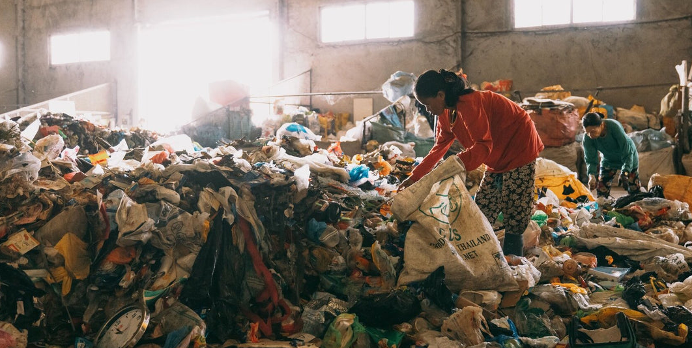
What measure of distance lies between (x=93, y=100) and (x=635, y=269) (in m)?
13.3

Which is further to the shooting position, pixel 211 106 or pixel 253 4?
pixel 253 4

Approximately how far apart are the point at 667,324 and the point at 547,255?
1.22m

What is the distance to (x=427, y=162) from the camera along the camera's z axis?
12.5 feet

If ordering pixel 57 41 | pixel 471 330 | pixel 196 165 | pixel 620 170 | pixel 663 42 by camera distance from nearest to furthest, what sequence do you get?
pixel 471 330
pixel 196 165
pixel 620 170
pixel 663 42
pixel 57 41

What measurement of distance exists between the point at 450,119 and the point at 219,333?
177 centimetres

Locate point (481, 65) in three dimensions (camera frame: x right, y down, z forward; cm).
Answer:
(260, -207, 1174)

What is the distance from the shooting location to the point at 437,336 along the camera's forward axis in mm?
3081

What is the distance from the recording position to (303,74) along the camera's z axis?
13100 mm

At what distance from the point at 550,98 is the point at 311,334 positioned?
8455 millimetres

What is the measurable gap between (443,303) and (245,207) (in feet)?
4.00

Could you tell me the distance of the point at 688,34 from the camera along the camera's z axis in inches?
408

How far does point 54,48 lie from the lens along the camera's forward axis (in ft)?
53.1

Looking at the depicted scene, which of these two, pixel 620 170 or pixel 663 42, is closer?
pixel 620 170

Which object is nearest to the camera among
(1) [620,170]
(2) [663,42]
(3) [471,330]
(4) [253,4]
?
(3) [471,330]

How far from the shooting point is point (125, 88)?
1517 cm

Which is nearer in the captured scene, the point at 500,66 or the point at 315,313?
the point at 315,313

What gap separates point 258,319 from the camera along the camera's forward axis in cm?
326

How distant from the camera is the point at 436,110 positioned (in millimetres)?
3504

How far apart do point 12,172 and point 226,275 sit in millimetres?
1454

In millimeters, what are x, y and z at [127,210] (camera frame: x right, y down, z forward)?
(-1158, 194, 3363)

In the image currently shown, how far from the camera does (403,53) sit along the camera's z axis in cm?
1219

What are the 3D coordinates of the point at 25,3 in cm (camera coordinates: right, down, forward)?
(-815, -434, 1632)
